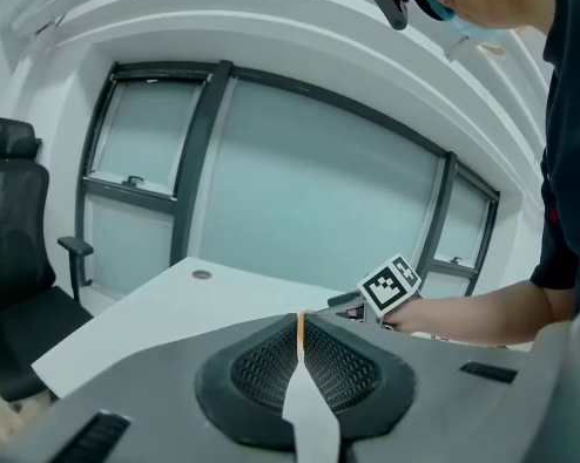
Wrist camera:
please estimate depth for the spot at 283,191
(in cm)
104.6 cm, roughly.
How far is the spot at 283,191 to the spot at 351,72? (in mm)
Estimated: 758 mm.
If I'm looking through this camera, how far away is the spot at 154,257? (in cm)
The camera is 103.7 cm from the spot at 154,257.
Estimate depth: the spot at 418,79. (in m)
The depth is 0.650 m.
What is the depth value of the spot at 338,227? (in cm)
Depth: 111.7 cm.
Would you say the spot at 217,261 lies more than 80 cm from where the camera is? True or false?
true
